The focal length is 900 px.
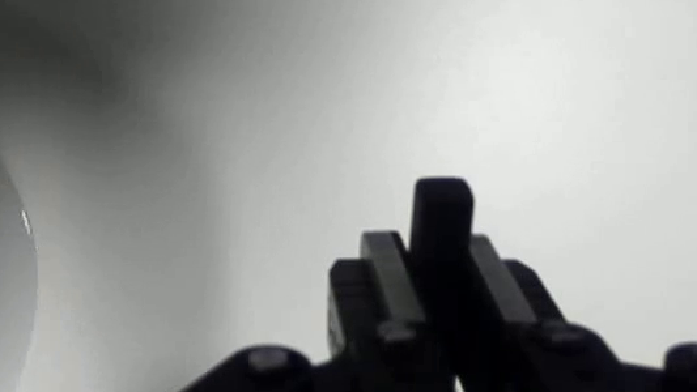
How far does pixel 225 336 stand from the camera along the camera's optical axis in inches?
13.47

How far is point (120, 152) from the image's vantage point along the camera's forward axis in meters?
0.317

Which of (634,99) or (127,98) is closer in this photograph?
(127,98)

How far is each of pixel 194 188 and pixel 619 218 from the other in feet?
0.541

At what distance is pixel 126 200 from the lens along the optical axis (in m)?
0.322

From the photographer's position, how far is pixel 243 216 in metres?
0.331

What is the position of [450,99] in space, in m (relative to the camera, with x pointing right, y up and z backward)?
(0.037, 0.035, -0.335)

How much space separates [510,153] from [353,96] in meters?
0.064

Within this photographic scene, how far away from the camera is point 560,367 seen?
0.402ft

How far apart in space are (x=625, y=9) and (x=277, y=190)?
0.143 metres

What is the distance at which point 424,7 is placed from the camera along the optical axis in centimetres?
32.4

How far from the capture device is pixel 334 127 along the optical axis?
329 millimetres

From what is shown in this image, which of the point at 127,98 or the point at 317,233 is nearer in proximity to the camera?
the point at 127,98

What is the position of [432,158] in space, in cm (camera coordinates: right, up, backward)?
(3.0, 1.4, -33.9)

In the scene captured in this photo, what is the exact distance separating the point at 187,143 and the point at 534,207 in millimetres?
134

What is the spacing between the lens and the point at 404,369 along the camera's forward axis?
0.118 m

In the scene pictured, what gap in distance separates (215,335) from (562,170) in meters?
0.147

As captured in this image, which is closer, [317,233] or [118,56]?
[118,56]

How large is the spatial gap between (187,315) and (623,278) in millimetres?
172

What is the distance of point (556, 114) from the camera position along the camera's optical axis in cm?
34.4

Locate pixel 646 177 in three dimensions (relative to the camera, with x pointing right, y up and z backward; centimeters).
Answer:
(11.3, 0.7, -35.7)
